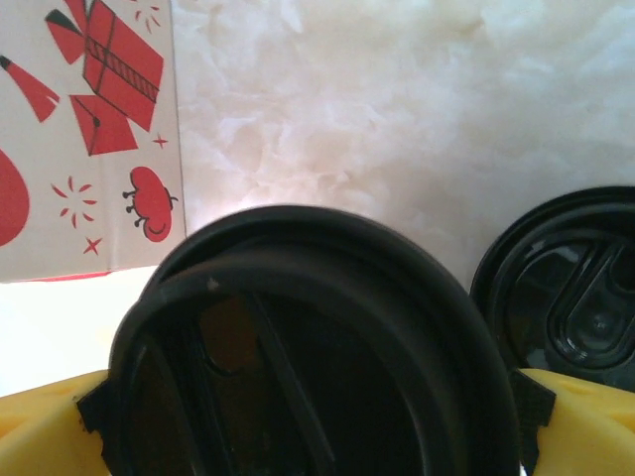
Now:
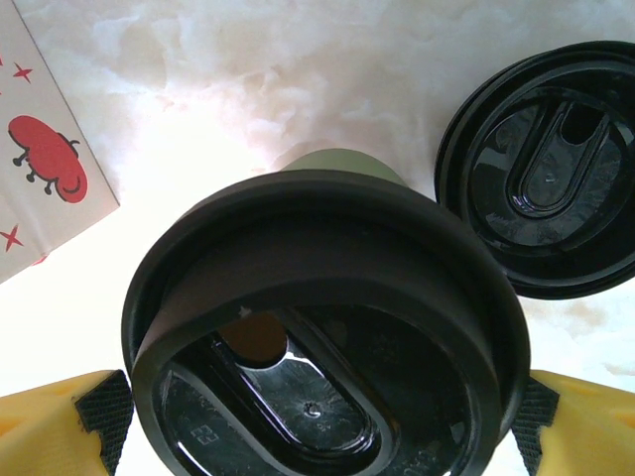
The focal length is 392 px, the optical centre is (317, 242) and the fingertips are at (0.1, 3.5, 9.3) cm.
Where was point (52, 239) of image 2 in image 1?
[121, 261]
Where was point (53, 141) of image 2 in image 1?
[158, 191]
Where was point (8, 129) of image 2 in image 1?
[130, 172]
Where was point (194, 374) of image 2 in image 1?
[165, 357]
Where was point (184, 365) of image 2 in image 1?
[159, 345]
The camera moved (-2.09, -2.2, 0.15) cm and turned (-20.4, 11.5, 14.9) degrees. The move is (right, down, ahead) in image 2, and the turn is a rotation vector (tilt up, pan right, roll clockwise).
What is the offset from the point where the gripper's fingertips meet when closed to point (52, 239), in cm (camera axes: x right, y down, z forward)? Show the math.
In image 1: (121, 261)
Lens distortion: small
Corrected for the turn = (121, 261) rotated by (20.4, -11.5, -14.9) degrees = (-2, 183)
Shift in y = 183 − 239 = -56 px
Pixels from centre = 183 − 242 = -59 px
Depth = (focal length × move down − pixels from centre × move ahead) ÷ shift = (392 × (-2.2) − (-59) × 0.15) ÷ (-56) = (-862.4 − (-8.85)) ÷ (-56) = -853.55 ÷ (-56) = 15.2 cm
Right of the camera = (x − centre x) × depth ÷ focal length = (52 − 317) × 15.2 ÷ 392 = -10.3 cm
Down from the camera = (y − centre y) × depth ÷ focal length = (239 − 242) × 15.2 ÷ 392 = -0.1 cm
From the fingertips = (right, down, depth) − fingertips = (-10.3, -0.1, 15.2) − (0.1, 3.5, 9.3) = (-10.4, -3.6, 5.9) cm
Is that point where the fingertips would close? no
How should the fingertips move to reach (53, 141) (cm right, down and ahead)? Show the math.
In image 1: (158, 191)
Lens distortion: small
Corrected for the turn = (158, 191) rotated by (20.4, -11.5, -14.9) degrees = (2, 88)
Shift in y = 88 − 141 = -53 px
Pixels from centre = 88 − 242 = -154 px
Depth = (focal length × move down − pixels from centre × move ahead) ÷ shift = (392 × (-2.2) − (-154) × 0.15) ÷ (-53) = (-862.4 − (-23.1)) ÷ (-53) = -839.3 ÷ (-53) = 15.8 cm
Right of the camera ≈ -10.8 cm
Down from the camera ≈ -4.1 cm
From the fingertips = (right, down, depth) − fingertips = (-10.8, -4.1, 15.8) − (0.1, 3.5, 9.3) = (-10.9, -7.6, 6.5) cm
Is that point where the fingertips would close? no
